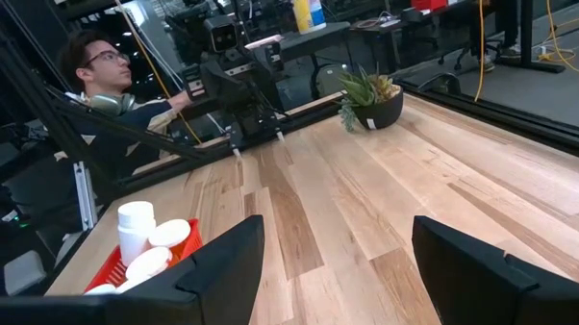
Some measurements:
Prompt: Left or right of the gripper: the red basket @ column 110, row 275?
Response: Left

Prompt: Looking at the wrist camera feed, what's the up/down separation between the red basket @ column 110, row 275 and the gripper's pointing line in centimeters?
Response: 19.3 centimeters down

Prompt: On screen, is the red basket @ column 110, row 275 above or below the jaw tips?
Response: Below

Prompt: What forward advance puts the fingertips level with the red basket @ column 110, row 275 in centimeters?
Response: 21.4 centimeters

